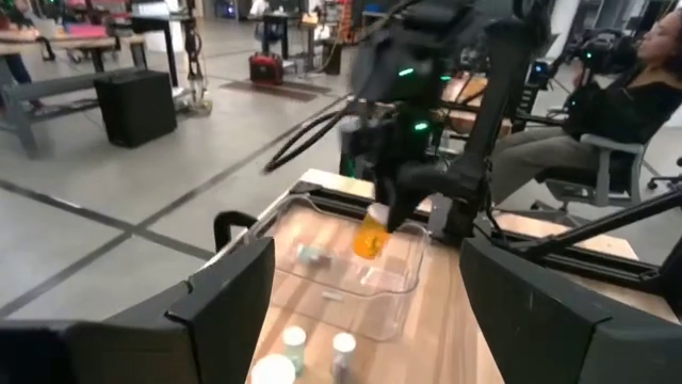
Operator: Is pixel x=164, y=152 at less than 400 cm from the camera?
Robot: yes
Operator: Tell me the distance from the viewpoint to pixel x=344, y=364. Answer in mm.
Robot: approximately 419 mm
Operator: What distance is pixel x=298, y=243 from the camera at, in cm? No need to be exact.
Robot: approximately 66 cm
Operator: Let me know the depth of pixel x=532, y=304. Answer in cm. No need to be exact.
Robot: approximately 7 cm
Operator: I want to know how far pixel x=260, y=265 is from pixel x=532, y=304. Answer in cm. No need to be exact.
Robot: approximately 6 cm
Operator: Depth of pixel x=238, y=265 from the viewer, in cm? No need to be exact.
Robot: approximately 8 cm
